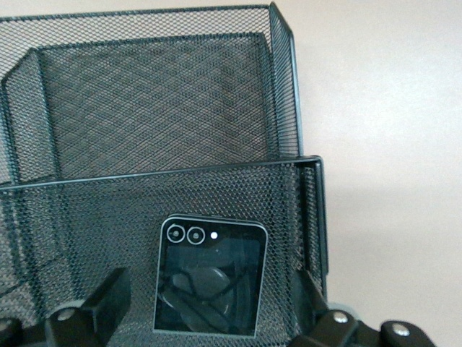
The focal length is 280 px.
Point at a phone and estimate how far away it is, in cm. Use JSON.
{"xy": [211, 270], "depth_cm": 18.6}
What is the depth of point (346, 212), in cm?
33.7
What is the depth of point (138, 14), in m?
0.23
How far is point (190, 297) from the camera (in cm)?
18.8
